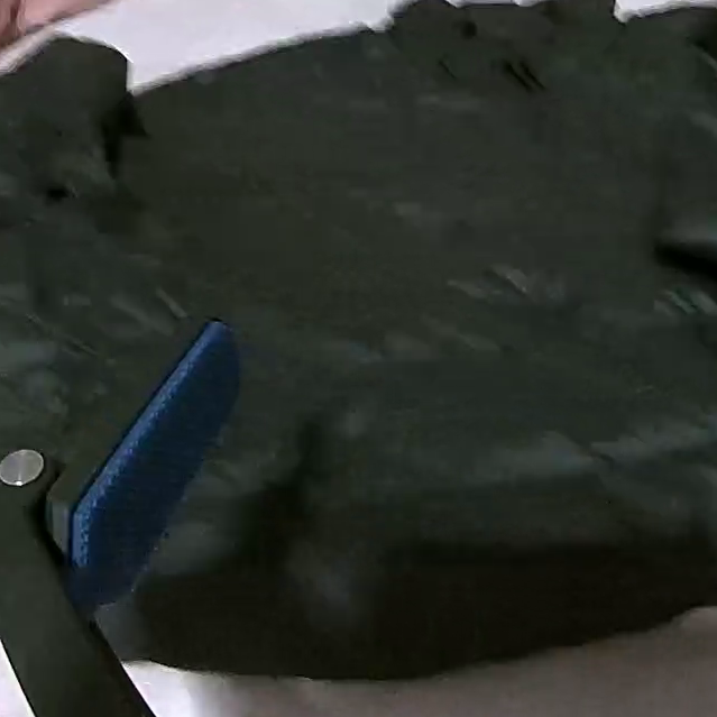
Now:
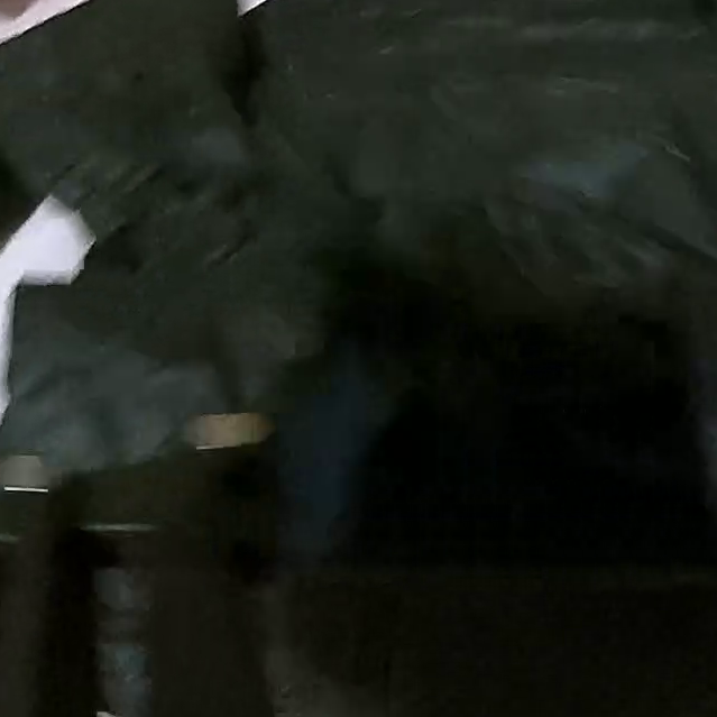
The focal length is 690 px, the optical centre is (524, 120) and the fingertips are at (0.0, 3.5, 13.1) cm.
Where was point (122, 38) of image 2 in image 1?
[23, 94]
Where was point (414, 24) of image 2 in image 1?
[269, 100]
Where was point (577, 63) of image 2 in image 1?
[404, 126]
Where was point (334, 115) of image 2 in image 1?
[192, 166]
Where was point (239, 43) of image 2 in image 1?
[118, 101]
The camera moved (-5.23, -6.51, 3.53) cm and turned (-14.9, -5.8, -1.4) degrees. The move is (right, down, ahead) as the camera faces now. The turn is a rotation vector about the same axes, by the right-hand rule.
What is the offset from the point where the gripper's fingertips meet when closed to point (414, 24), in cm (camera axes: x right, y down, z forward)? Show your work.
In image 1: (269, 100)
Lens distortion: small
With the camera's turn undone = (269, 100) rotated by (14.9, 5.8, 1.4) degrees = (340, -87)
Disparity in y = -87 - 24 = -111 px
Pixels from centre = -87 - 120 = -207 px
Depth = (focal length * move down - pixels from centre * move ahead) / disparity = (690 * (-6.51) - (-207) * 3.53) / (-111) = (-4491.9 - (-730.71)) / (-111) = -3761.19 / (-111) = 33.9 cm
Right of the camera = (x - centre x) * depth / focal length = (414 - 524) * 33.9 / 690 = -5.4 cm
Down from the camera = (y - centre y) * depth / focal length = (24 - 120) * 33.9 / 690 = -4.7 cm
Offset = (right, down, depth) - fingertips = (-5.4, -4.7, 33.9) - (0.0, 3.5, 13.1) = (-5.4, -8.2, 20.8) cm
Would the fingertips close on that exact spot? no
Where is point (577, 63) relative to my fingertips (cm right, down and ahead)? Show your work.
In image 1: (404, 126)
Lens distortion: small
With the camera's turn undone = (404, 126) rotated by (14.9, 5.8, 1.4) degrees = (475, -58)
Disparity in y = -58 - 63 = -121 px
Pixels from centre = -58 - 120 = -178 px
Depth = (focal length * move down - pixels from centre * move ahead) / disparity = (690 * (-6.51) - (-178) * 3.53) / (-121) = (-4491.9 - (-628.34)) / (-121) = -3863.56 / (-121) = 31.9 cm
Right of the camera = (x - centre x) * depth / focal length = (577 - 524) * 31.9 / 690 = 2.5 cm
Down from the camera = (y - centre y) * depth / focal length = (63 - 120) * 31.9 / 690 = -2.6 cm
Offset = (right, down, depth) - fingertips = (2.5, -2.6, 31.9) - (0.0, 3.5, 13.1) = (2.5, -6.1, 18.8) cm
Would the fingertips close on that exact spot? no
